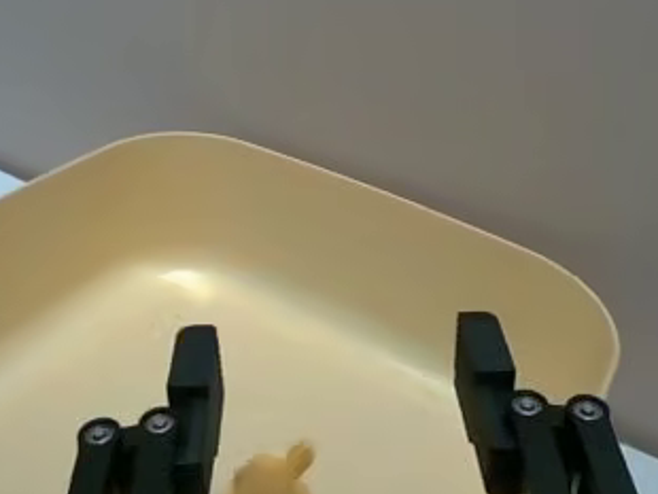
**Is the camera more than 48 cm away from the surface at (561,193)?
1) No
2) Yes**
1

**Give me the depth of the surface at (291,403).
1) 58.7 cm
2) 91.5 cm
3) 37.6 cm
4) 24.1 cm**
3

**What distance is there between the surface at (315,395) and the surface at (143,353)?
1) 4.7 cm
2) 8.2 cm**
2

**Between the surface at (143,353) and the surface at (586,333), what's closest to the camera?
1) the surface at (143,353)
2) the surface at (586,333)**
2

